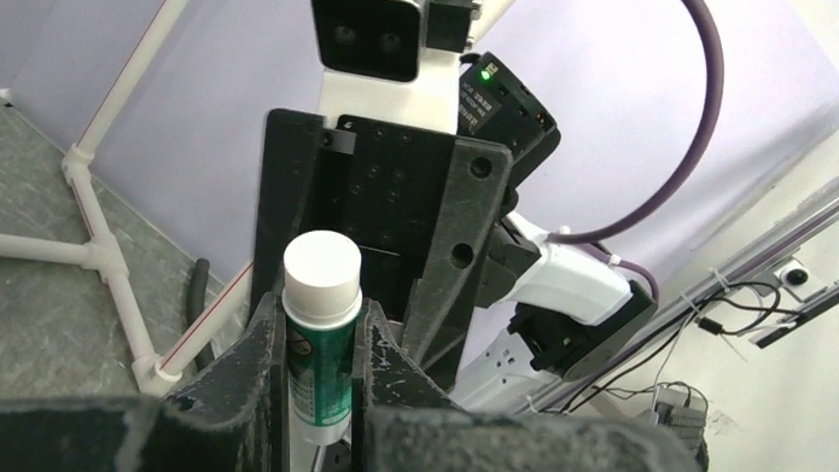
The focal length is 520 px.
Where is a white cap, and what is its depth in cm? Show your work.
Pixel: (321, 254)
Edge pixels: (285, 280), (359, 280)
Size in pixels = 359 - 285 = 74 px
Actual size ~ 1.6 cm
Depth = focal length * actual size / size in pixels = 520 * 1.6 / 74 = 11.2 cm
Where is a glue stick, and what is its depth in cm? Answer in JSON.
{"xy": [321, 298], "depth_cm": 11.4}
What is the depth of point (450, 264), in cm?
18.6
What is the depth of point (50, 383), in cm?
52.9
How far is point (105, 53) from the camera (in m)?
0.799
